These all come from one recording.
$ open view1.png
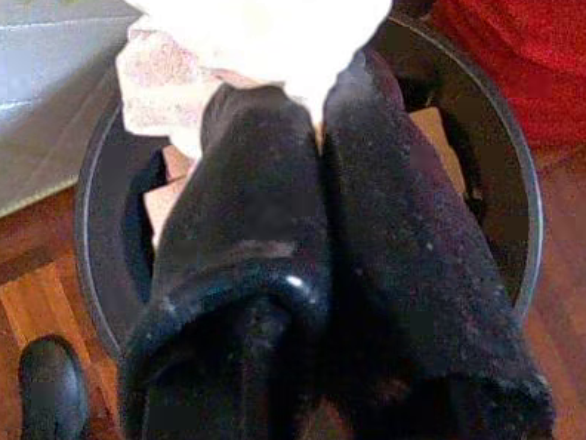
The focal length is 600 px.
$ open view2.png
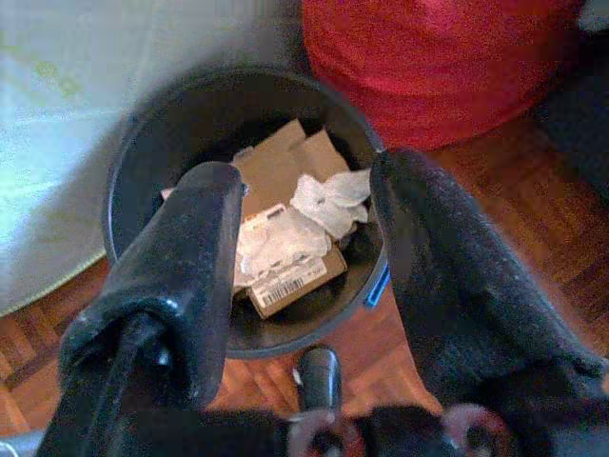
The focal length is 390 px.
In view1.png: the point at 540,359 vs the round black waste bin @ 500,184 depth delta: 257 mm
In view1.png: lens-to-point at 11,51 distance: 329 mm
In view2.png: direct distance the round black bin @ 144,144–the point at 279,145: 159 mm
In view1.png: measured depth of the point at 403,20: 391 mm
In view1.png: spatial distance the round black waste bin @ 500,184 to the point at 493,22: 111 mm
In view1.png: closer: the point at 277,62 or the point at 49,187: the point at 277,62
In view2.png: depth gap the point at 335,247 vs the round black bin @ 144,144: 82 mm
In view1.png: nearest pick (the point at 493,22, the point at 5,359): the point at 493,22
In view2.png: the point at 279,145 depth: 484 mm
